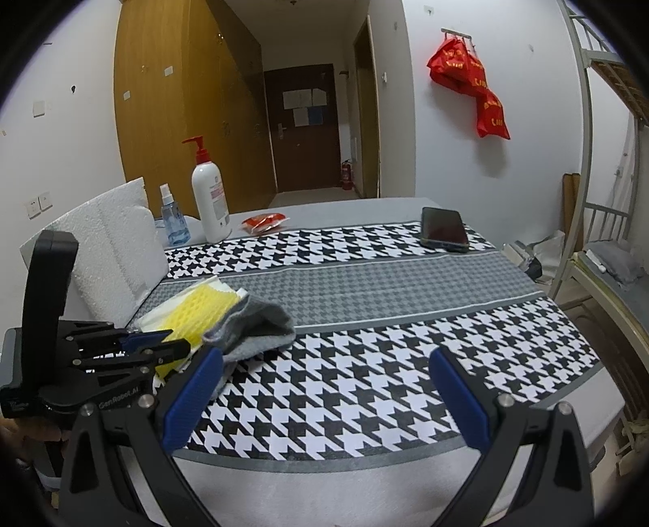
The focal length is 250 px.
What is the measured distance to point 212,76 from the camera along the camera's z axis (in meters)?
1.281

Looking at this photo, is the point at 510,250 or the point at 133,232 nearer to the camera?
the point at 133,232

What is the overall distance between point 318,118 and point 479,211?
115.04 inches

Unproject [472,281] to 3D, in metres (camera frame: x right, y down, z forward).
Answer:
(0.178, 0.006, 0.263)

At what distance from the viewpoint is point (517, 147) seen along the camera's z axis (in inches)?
41.64

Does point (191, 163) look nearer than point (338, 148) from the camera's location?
Yes

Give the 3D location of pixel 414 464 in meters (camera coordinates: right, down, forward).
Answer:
(0.055, 0.116, 0.113)

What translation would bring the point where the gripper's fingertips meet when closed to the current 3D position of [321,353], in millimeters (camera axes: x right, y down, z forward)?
(-4, 28, 72)

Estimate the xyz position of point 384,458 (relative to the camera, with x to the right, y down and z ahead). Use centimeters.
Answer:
(3.7, 11.3, 12.0)

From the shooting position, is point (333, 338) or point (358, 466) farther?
point (333, 338)

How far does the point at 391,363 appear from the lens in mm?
186

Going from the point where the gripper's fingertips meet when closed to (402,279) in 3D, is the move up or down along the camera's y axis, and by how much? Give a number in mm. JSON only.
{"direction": "up", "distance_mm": 32}

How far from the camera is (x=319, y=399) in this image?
164mm

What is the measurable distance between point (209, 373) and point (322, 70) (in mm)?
4088

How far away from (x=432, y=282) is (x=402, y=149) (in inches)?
54.03

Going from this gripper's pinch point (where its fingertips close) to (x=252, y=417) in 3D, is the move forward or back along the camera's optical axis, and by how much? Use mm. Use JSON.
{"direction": "forward", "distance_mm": 23}

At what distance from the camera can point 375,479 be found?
0.109 metres

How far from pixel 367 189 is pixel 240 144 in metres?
1.514

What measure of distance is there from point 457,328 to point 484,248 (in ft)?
0.640

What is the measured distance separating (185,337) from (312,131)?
384.5 cm

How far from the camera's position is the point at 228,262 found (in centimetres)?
35.3

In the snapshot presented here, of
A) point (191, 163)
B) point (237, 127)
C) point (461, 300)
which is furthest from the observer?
point (237, 127)

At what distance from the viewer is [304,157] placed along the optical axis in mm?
3535

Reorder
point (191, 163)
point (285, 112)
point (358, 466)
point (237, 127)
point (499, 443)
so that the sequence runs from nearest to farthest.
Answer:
point (499, 443), point (358, 466), point (191, 163), point (237, 127), point (285, 112)

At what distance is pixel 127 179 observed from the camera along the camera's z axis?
121.0 cm

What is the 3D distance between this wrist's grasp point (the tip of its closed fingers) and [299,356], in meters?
0.080

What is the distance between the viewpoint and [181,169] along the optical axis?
1.231 meters
